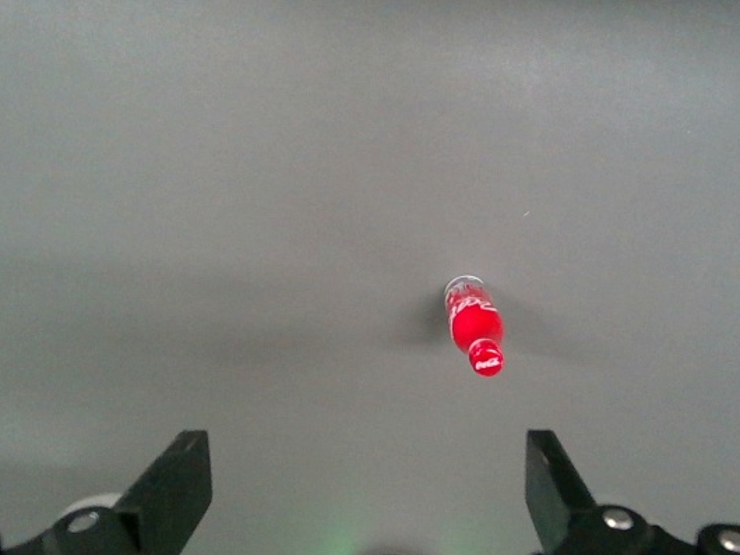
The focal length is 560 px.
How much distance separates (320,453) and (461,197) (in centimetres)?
36.2

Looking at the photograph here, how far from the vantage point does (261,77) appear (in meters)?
0.579

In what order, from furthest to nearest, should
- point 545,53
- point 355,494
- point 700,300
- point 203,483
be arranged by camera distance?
point 355,494, point 700,300, point 545,53, point 203,483

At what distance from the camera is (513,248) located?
614 millimetres

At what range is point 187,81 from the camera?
0.585 metres

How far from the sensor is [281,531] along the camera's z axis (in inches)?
29.49

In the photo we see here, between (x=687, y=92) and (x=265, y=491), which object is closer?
(x=687, y=92)

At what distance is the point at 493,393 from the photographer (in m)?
0.663

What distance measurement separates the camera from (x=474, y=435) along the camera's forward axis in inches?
26.92

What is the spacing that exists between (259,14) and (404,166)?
21.4 centimetres

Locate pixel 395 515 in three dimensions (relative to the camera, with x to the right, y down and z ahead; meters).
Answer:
(0.034, 0.306, 0.732)

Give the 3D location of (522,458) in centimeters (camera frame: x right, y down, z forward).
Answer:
(19.0, 22.4, 69.2)

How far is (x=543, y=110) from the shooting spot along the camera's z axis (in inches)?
22.57

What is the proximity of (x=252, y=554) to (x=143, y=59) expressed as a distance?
0.626 meters

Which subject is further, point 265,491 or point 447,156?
point 265,491

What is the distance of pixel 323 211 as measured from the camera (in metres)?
0.615

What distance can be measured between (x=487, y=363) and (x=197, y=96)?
0.404m

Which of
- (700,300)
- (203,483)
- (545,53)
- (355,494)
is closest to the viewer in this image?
(203,483)

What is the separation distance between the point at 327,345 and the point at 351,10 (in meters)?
0.367

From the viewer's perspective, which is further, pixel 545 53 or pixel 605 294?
pixel 605 294

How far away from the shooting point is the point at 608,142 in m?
0.578

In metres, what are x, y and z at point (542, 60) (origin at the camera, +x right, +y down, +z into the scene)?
(0.179, -0.226, 0.561)

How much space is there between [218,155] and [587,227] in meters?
0.412
